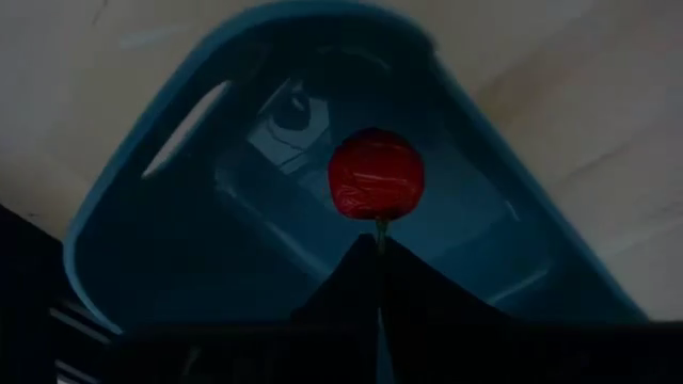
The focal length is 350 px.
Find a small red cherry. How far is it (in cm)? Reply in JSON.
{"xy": [375, 175], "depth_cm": 8.9}
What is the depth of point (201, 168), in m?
0.128
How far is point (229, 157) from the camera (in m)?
0.127
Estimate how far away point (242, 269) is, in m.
0.132
